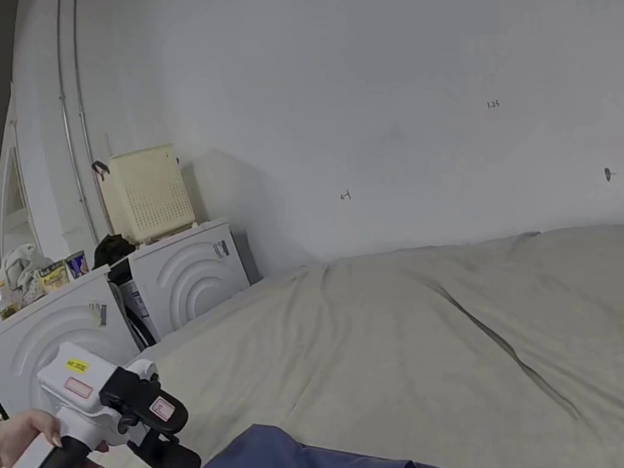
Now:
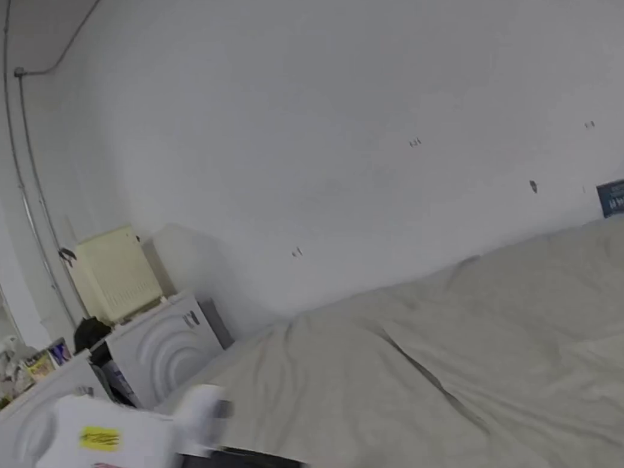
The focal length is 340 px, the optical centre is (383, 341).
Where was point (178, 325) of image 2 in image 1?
[206, 253]
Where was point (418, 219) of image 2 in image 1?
[482, 183]
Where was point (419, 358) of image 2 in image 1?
[486, 321]
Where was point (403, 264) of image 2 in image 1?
[457, 226]
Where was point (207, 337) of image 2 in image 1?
[235, 269]
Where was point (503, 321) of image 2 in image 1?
[579, 299]
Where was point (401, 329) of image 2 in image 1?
[461, 289]
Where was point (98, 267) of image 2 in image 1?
[131, 184]
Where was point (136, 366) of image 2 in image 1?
[155, 289]
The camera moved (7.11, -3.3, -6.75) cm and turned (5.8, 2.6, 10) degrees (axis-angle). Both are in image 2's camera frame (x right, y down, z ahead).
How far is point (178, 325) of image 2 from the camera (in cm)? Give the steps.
Match in image 1: (206, 253)
Lens distortion: too large to triangulate
Depth ≈ 139.7 cm
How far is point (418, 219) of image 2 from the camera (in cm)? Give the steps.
Match in image 1: (482, 183)
Lens distortion: too large to triangulate
Depth ≈ 119.6 cm
